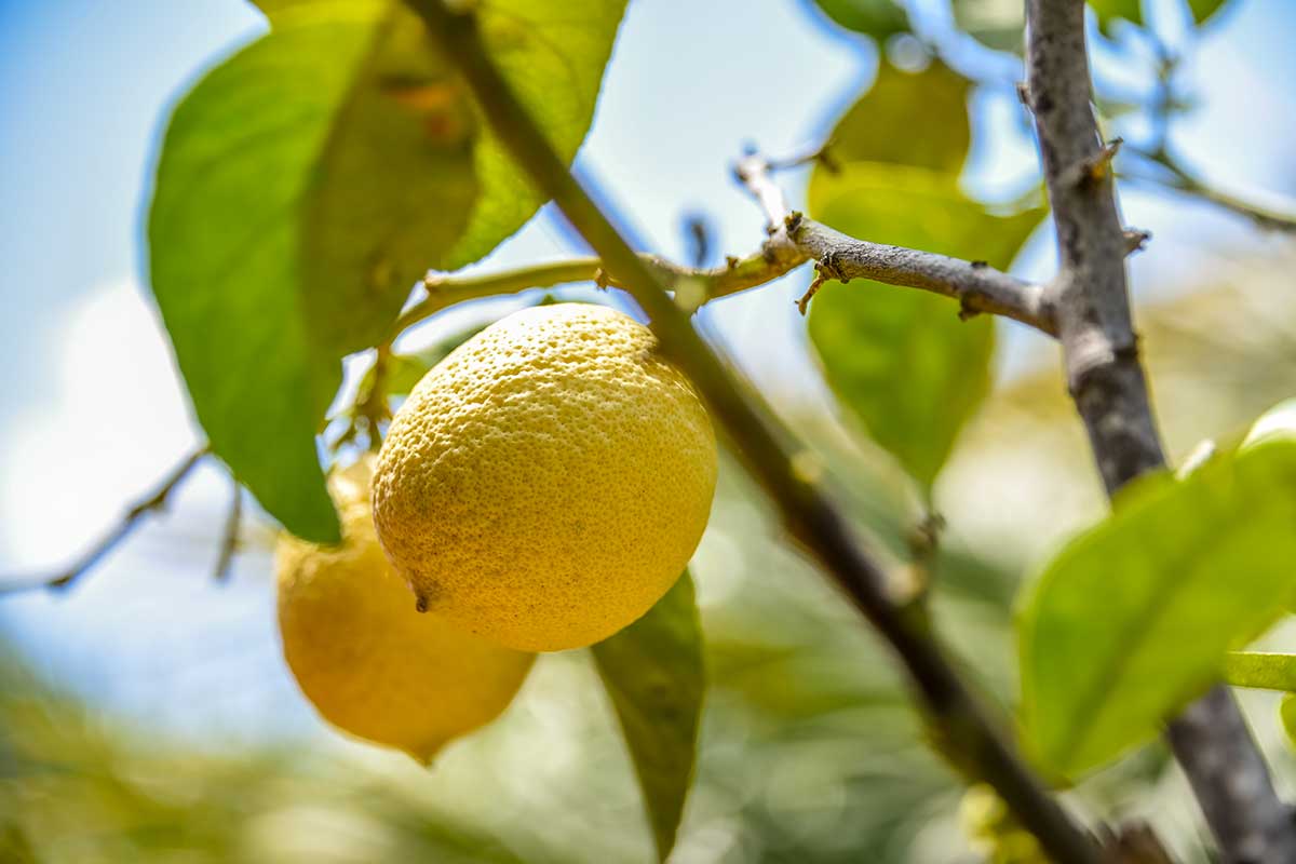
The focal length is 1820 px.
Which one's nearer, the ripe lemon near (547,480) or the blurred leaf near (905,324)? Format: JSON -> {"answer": "ripe lemon"}
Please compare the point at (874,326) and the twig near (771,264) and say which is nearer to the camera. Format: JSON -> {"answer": "twig near (771,264)"}
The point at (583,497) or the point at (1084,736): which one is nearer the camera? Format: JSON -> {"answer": "point at (1084,736)"}
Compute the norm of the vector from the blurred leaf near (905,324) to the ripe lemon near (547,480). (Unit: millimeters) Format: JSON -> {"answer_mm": 172}
